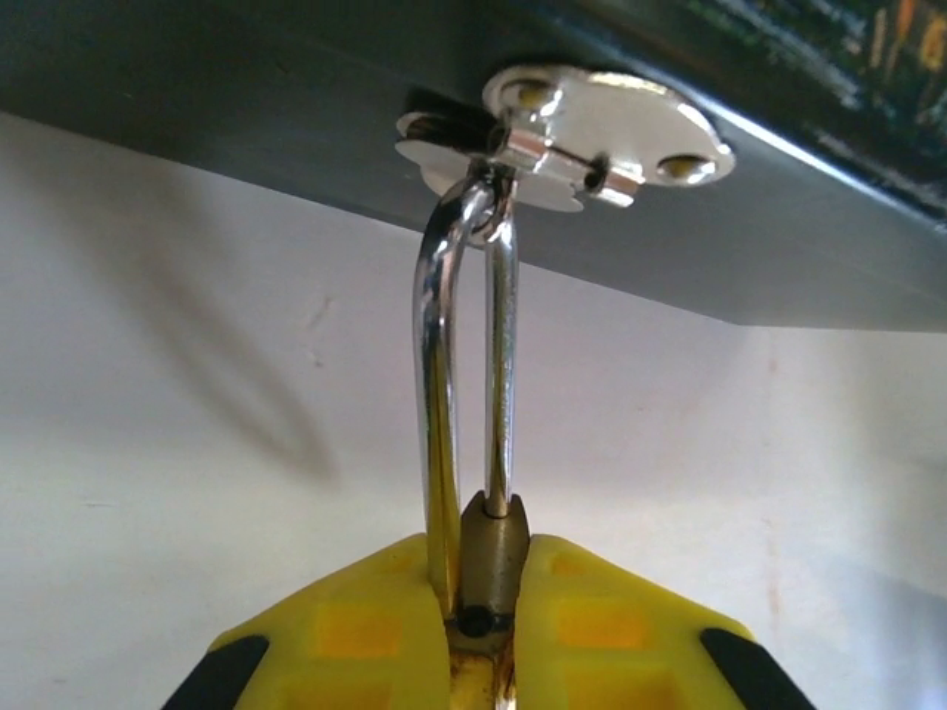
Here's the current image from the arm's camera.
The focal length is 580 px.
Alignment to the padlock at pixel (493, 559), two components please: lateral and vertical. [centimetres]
0 cm right and 1 cm up, roughly.
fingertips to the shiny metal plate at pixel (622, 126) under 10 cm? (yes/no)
Yes.
